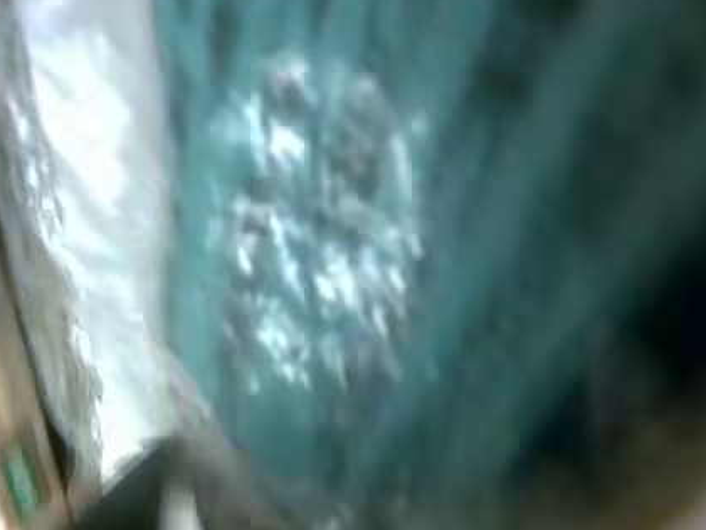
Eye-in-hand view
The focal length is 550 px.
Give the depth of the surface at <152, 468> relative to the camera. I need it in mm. Roughly 83 mm.
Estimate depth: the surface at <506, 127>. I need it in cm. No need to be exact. Looks like 6 cm.
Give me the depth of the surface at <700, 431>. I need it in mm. That's 69 mm.
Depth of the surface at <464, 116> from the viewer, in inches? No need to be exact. 2 in or so.
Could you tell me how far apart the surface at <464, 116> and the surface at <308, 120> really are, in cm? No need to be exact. roughly 2 cm
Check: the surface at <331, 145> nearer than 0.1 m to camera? Yes
